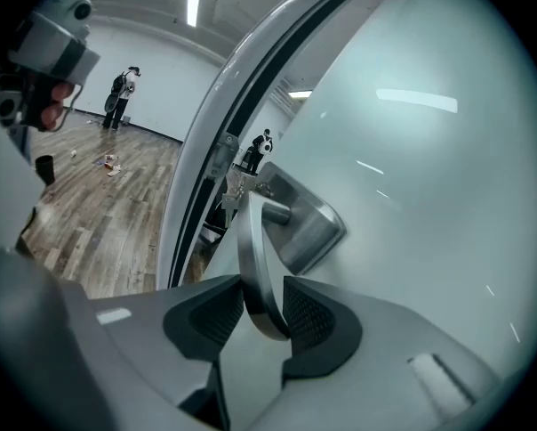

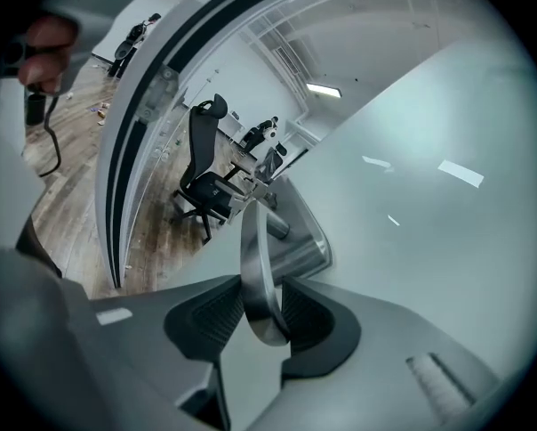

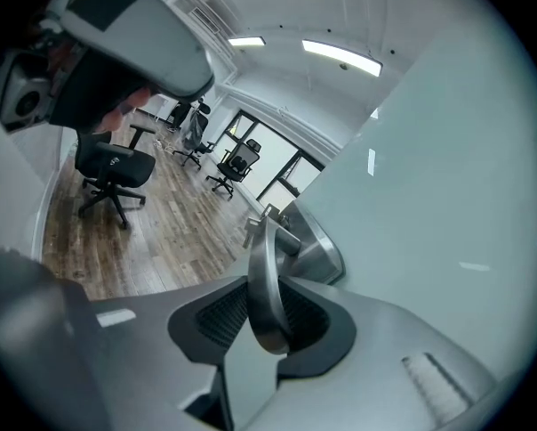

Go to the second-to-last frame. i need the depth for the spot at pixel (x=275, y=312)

7.9 centimetres

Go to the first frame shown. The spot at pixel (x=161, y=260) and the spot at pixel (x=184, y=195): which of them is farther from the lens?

the spot at pixel (x=161, y=260)

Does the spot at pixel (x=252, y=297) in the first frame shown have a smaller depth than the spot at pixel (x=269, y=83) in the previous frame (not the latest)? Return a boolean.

true

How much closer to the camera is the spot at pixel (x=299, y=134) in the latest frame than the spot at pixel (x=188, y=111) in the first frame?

47.6 centimetres

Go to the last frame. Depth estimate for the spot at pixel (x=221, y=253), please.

139.7 centimetres

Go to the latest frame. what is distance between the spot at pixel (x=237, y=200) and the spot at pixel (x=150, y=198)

165.2 centimetres

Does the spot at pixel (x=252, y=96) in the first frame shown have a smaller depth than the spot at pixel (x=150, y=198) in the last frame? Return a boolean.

true

